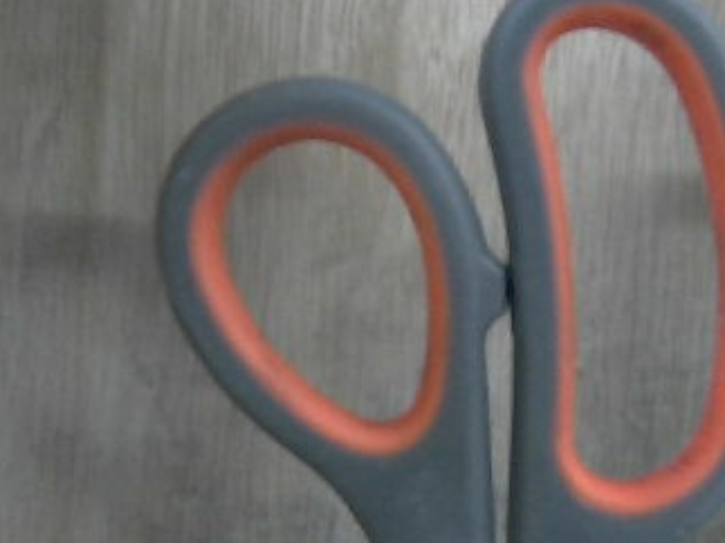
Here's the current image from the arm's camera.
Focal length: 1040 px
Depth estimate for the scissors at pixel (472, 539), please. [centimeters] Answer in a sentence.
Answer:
The scissors at pixel (472, 539) sits 12.5 cm from the camera.
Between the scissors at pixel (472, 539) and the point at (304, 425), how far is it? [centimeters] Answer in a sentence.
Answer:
The segment joining the point at (304, 425) and the scissors at pixel (472, 539) has a length of 2.5 cm.
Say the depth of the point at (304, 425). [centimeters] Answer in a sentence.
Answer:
Looking through the camera, the point at (304, 425) is about 12.5 cm away.
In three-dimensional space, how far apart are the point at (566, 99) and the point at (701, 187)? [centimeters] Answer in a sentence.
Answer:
The distance from the point at (566, 99) to the point at (701, 187) is 2.9 cm.
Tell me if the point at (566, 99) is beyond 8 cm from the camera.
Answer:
yes
